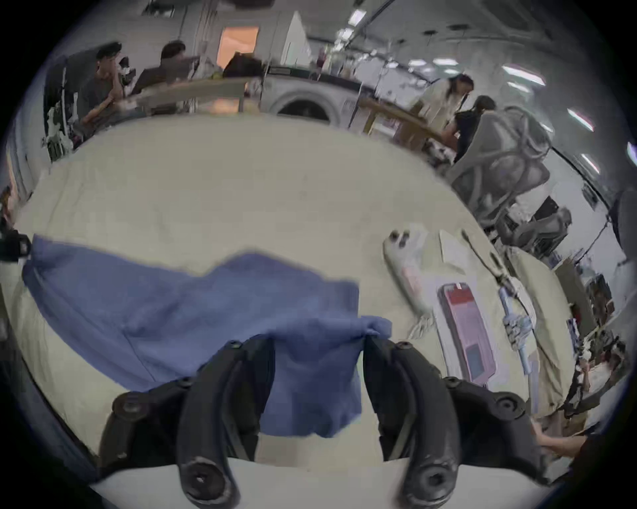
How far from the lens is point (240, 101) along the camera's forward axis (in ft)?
2.852

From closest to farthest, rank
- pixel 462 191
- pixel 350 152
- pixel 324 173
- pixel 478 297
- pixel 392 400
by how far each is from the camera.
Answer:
pixel 392 400
pixel 478 297
pixel 324 173
pixel 350 152
pixel 462 191

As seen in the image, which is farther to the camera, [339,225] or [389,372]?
[339,225]

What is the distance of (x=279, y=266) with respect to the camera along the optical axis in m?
0.198

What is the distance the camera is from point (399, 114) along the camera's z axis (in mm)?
907

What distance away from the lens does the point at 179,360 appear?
11.0 centimetres

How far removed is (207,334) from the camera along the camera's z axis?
0.440ft

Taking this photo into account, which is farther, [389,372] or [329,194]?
[329,194]

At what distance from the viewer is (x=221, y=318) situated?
0.480 feet

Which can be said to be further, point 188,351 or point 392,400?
point 188,351

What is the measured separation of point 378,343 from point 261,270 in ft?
0.449

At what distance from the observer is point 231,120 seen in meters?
0.569

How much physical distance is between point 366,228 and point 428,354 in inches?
8.07

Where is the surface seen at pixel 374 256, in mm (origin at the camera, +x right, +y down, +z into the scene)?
(80, 2, 260)

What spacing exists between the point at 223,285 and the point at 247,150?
365mm

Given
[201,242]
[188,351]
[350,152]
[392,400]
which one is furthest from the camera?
[350,152]

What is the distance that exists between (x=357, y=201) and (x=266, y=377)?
12.54 inches

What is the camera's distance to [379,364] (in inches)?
3.24

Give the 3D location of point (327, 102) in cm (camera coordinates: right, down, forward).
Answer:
(5.4, -93.0, 90.5)

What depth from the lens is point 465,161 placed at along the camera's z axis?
27.33 inches

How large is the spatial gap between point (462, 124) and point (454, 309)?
128.2 cm

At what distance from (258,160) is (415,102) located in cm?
161.1

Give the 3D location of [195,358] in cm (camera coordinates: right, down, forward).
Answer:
(-10.0, 8.4, 11.7)
